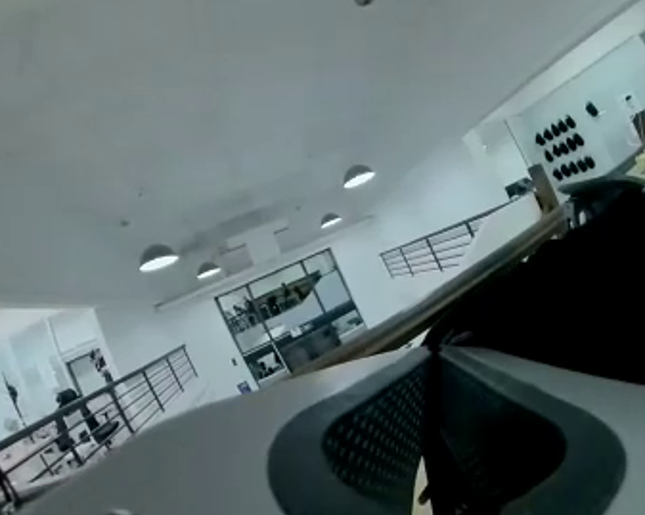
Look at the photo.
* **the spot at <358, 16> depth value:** 2.4m
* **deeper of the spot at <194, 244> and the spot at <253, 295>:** the spot at <253, 295>
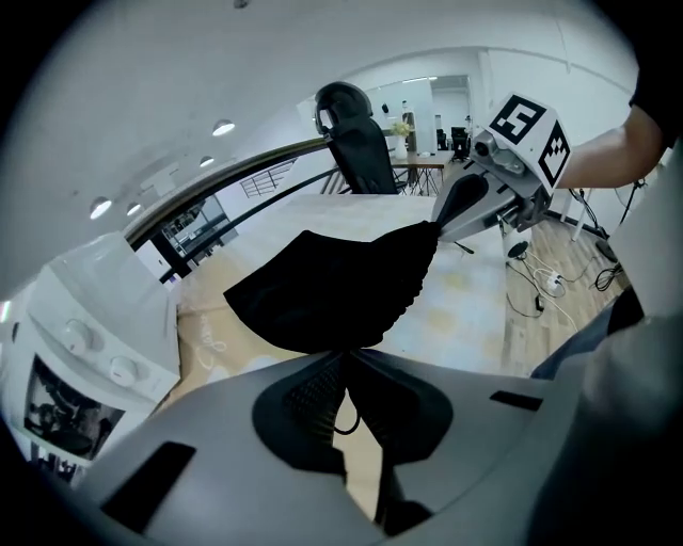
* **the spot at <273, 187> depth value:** 4.9m
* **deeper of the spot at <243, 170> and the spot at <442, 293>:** the spot at <243, 170>
